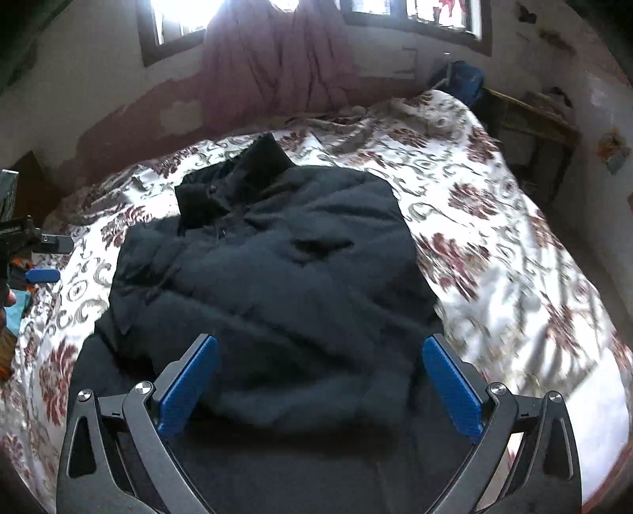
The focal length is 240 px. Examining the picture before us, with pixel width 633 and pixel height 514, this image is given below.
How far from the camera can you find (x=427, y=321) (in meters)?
0.247

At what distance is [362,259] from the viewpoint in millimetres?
271

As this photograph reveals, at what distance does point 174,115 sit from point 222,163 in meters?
0.706

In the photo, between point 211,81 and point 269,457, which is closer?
point 269,457

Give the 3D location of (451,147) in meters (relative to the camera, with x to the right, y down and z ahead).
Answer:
(0.485, -0.438, 0.715)

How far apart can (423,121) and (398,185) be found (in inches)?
19.64

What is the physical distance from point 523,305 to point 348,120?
32.58 inches

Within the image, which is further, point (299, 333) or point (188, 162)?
point (188, 162)

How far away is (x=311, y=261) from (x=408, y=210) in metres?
0.307

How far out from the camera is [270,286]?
23.5cm

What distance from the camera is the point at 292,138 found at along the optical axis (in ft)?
2.395

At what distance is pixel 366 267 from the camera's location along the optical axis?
10.40 inches

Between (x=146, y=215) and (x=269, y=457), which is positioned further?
(x=146, y=215)

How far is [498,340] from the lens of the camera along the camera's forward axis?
28.9 cm

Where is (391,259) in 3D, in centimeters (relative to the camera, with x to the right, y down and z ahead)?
(8.4, -0.8, 27.0)

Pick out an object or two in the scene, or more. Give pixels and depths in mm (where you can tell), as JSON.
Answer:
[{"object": "floral bedspread", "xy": [494, 221], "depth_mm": 481}, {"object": "pink curtain", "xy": [276, 59]}]

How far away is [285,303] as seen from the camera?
223 millimetres

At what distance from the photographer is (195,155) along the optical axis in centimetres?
67.5
